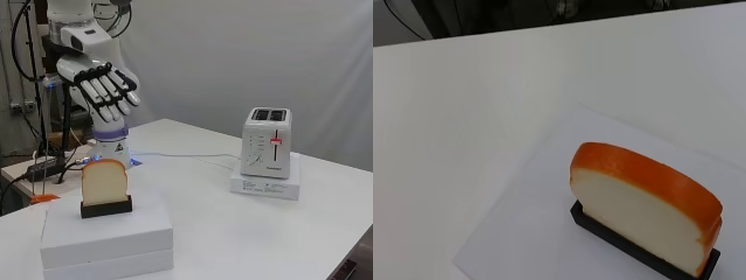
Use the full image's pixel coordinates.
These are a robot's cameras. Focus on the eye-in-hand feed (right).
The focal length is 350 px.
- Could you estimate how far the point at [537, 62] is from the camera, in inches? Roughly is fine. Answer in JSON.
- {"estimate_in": 15}
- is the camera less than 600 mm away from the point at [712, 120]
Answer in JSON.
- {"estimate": true}
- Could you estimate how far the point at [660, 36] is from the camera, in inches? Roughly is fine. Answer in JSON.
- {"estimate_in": 15}
